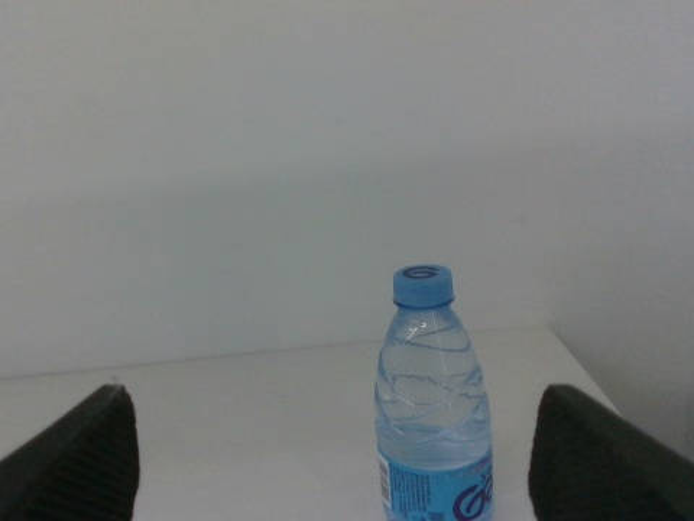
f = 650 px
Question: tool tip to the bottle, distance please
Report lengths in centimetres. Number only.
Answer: 24.4

